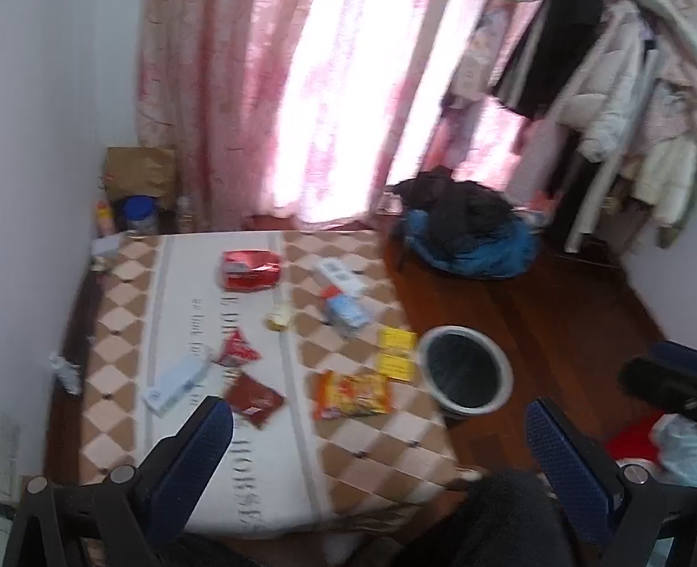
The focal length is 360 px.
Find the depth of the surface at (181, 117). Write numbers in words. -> Ninety-two centimetres.
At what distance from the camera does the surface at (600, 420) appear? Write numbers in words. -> One hundred two centimetres.
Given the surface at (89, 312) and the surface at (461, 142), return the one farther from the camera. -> The surface at (461, 142).
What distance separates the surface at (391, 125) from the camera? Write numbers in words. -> One hundred sixteen centimetres.
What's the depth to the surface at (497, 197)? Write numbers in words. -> One hundred thirty-one centimetres.
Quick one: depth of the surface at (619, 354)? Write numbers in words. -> One hundred twenty-eight centimetres.
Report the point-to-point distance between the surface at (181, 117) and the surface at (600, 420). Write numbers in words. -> One hundred eighty centimetres.
